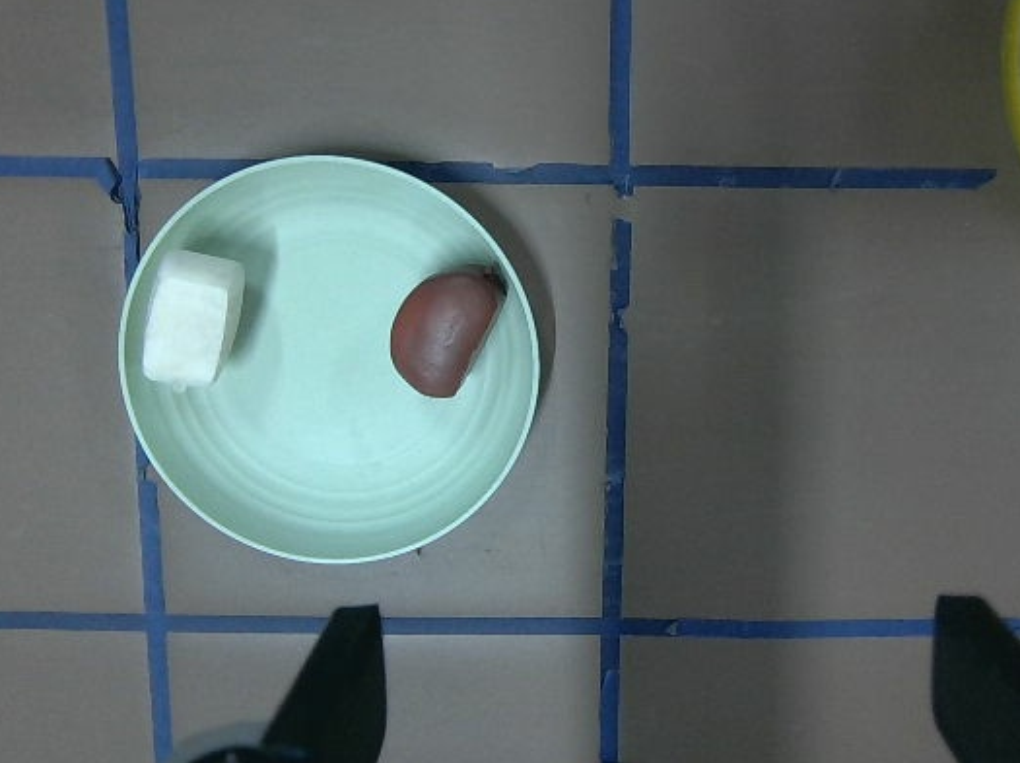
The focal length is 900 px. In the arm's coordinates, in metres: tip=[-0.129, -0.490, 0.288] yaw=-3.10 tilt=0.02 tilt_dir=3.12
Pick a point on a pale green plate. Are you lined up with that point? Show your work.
Pale green plate: pixel (307, 455)
Where the gripper would land: (597, 350)
Offset right in the image ≈ -0.148 m
Offset up in the image ≈ -0.050 m
Image right, in the arm's axes = (cos(yaw), sin(yaw)) = (cos(-3.10), sin(-3.10)) = (-0.999, -0.042)
Image up, in the arm's axes = (-sin(yaw), cos(yaw)) = (0.042, -0.999)
Move = offset right · image right + offset up · image up = -0.148 · (-0.999, -0.042) + (-0.050) · (0.042, -0.999) = (0.146, 0.056) m
Target = tip + move = (-0.129, -0.490) + (0.146, 0.056) = (0.017, -0.434) m
Distance to move = √(0.146² + 0.056²) = 0.156 m
Lined up (within 0.02 m)? 0.156 ≥ 0.02, so no
